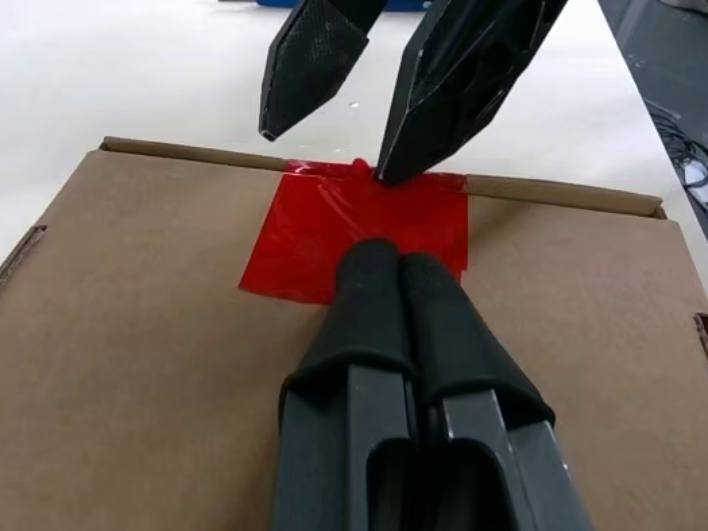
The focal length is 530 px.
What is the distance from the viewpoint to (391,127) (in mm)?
131

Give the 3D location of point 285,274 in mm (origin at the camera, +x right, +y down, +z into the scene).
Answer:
(-15, 2, 116)

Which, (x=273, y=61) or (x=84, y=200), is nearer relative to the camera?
(x=84, y=200)

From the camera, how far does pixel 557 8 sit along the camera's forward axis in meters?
0.116

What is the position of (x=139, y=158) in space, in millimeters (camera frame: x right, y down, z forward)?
(-57, -28, 139)

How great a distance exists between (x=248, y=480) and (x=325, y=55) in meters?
0.142

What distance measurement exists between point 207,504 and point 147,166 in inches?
3.48

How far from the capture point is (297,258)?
0.119 meters

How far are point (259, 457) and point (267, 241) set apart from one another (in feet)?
0.163

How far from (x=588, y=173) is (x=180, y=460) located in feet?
0.662

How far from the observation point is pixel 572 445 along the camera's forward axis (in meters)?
0.091

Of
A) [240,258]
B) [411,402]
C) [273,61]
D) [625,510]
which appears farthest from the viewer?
[273,61]

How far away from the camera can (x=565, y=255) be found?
0.118 metres

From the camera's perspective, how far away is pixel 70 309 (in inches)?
4.32

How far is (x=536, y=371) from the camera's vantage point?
0.100 m

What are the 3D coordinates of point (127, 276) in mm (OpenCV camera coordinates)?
(-49, 2, 115)

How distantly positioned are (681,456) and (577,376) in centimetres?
2.0

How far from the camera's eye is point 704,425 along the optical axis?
0.093 meters

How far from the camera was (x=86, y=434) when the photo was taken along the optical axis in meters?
0.092

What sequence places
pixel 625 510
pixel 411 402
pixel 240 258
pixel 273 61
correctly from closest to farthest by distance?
pixel 411 402, pixel 625 510, pixel 240 258, pixel 273 61

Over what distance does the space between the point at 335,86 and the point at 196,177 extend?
0.239 feet

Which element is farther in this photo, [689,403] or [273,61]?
[273,61]

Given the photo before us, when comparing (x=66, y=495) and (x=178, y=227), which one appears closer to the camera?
(x=66, y=495)
